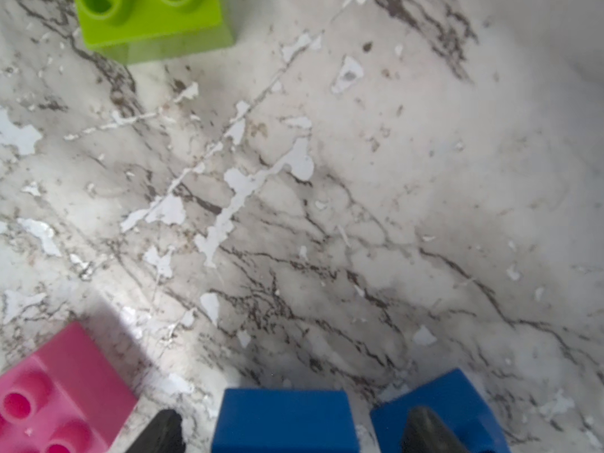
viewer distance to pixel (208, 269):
11.2 centimetres
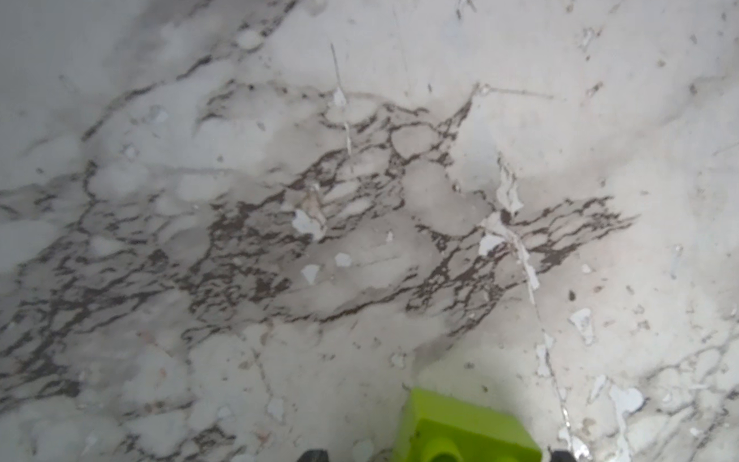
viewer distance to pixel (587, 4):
10.3 centimetres
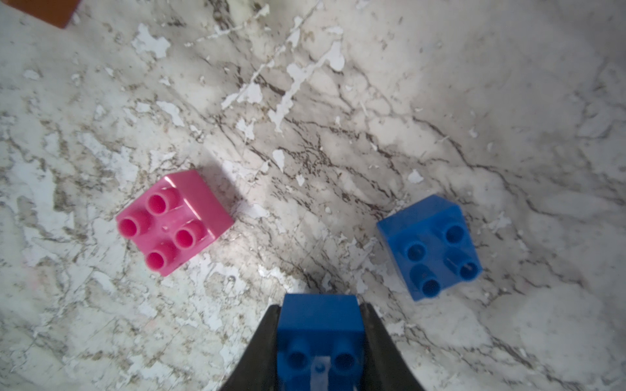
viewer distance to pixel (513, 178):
10.5 centimetres
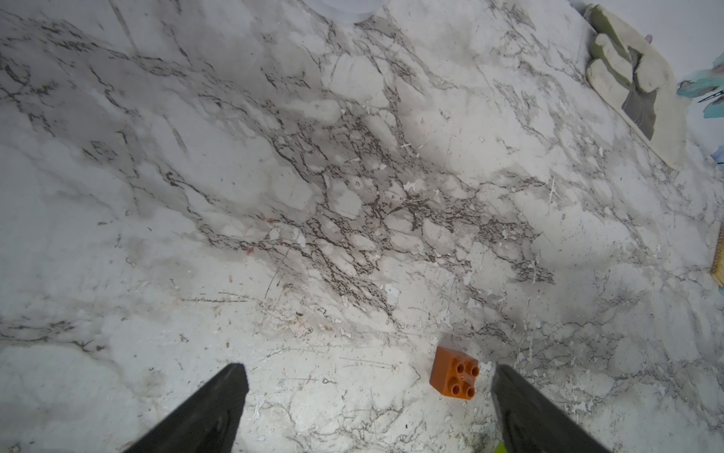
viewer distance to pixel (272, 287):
18.1 centimetres
